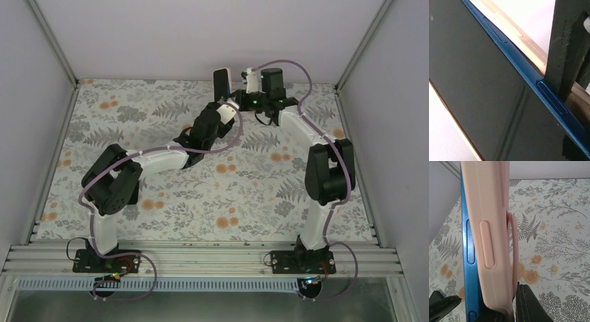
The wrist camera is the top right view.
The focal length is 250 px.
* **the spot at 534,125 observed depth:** 4.1 inches
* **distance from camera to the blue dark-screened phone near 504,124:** 4.8 inches
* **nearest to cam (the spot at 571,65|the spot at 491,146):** the spot at 571,65
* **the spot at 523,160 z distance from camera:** 4.6 inches
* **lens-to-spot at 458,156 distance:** 17.7 inches
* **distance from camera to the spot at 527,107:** 4.1 inches
